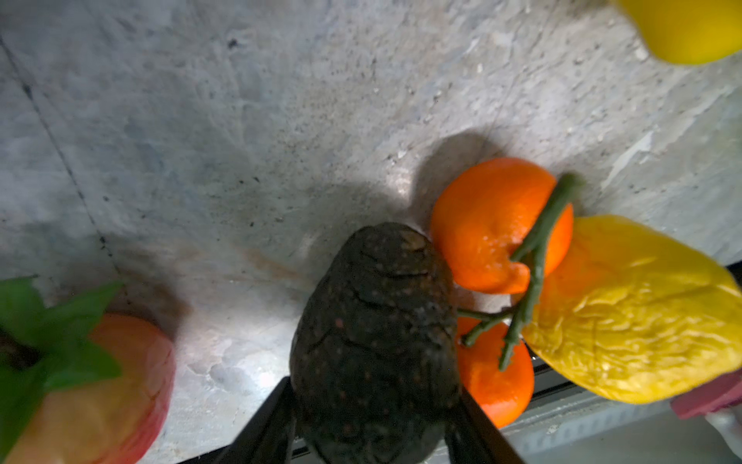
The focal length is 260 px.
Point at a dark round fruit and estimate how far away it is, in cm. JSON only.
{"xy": [375, 372], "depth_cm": 6.3}
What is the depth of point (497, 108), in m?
0.08
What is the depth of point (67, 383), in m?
0.07
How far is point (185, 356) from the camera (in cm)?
11.8
